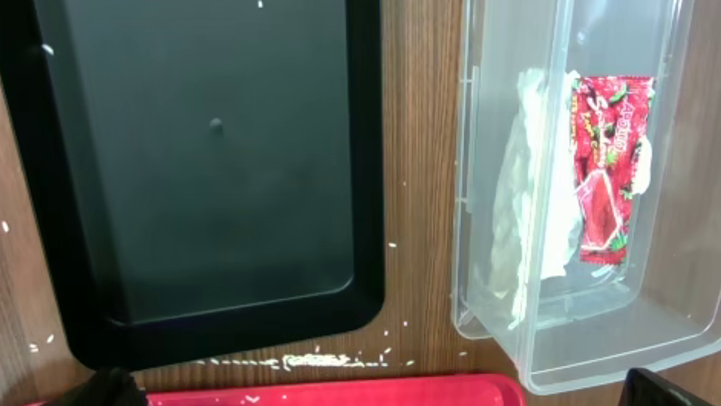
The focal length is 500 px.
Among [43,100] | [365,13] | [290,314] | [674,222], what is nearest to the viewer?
[43,100]

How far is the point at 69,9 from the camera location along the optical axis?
0.267 m

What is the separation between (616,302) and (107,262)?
403mm

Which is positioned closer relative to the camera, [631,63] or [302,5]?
[302,5]

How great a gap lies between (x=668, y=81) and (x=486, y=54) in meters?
0.167

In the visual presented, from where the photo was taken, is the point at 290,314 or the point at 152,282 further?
the point at 290,314

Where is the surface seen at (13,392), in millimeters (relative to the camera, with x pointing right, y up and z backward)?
(-218, -119, -315)

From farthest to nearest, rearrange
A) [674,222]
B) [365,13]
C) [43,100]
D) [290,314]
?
1. [674,222]
2. [290,314]
3. [365,13]
4. [43,100]

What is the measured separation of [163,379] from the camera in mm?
340

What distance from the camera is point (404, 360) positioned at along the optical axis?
1.291 ft

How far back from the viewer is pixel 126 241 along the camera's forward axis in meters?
0.307

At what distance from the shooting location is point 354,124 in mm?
327

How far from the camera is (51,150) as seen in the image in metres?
0.280

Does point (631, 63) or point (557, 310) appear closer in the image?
point (631, 63)

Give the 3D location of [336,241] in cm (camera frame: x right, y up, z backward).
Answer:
(-1.7, -2.7, -34.5)

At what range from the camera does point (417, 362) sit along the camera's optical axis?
398 mm

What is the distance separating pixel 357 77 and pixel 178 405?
10.06 inches

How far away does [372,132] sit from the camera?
13.07 inches

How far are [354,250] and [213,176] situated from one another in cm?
10.7

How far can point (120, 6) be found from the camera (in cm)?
27.3

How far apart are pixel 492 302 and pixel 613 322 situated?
5.45 inches

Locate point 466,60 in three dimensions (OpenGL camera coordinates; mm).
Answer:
(72, 96, -336)

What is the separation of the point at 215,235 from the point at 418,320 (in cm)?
16.9
